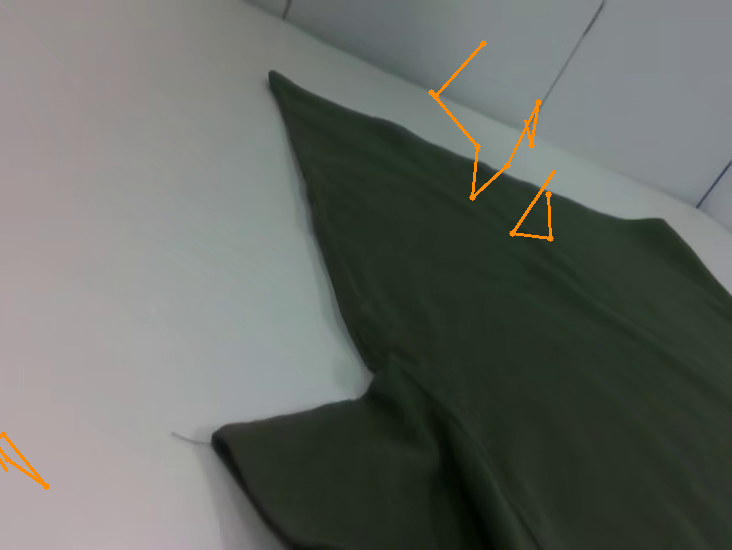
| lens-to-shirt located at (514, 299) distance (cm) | 45 |
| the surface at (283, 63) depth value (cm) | 71 |
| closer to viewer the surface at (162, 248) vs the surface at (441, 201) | surface at (162, 248) |
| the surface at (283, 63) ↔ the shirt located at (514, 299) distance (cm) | 39 |
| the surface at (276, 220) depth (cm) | 39 |
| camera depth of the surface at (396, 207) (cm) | 50 |
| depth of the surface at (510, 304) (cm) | 45 |
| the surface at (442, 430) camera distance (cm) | 29 |
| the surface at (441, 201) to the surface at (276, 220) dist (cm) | 20 |
